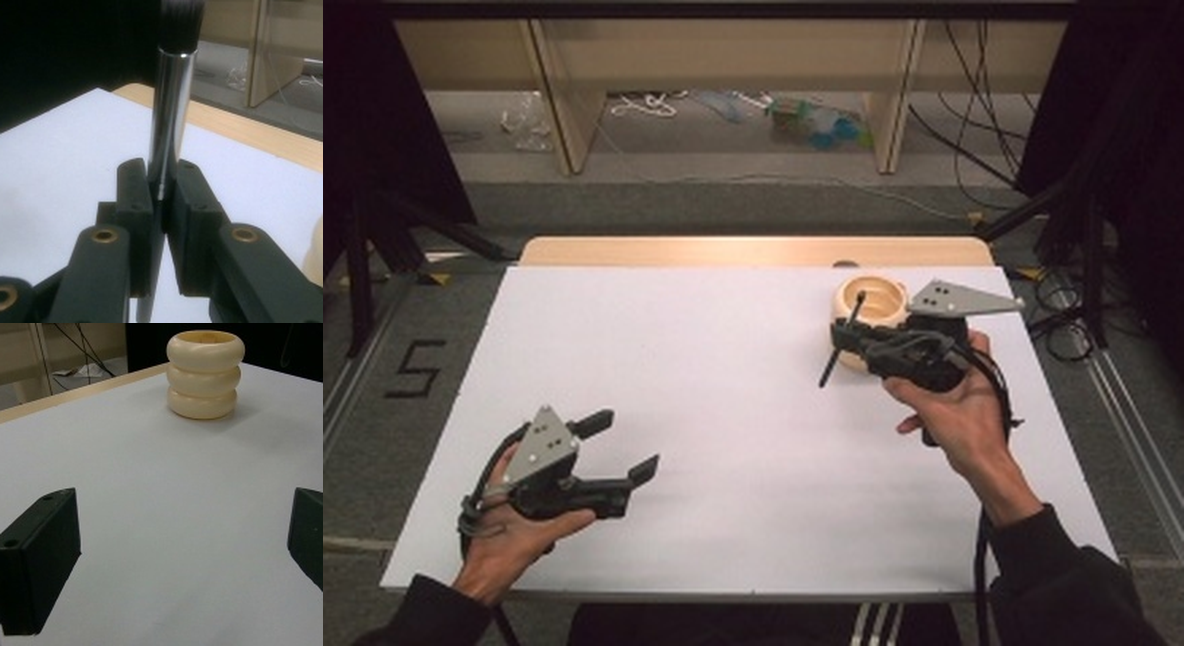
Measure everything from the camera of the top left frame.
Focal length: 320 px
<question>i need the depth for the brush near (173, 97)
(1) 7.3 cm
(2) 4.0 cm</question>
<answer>1</answer>
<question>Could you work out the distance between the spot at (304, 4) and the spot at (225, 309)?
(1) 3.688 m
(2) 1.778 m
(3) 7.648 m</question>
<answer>2</answer>
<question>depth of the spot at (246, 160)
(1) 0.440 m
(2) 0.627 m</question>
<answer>1</answer>
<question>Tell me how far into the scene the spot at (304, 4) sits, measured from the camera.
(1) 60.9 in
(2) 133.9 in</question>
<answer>1</answer>
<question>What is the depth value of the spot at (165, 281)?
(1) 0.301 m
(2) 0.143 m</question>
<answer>1</answer>
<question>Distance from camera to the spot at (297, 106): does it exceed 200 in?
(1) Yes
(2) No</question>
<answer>2</answer>
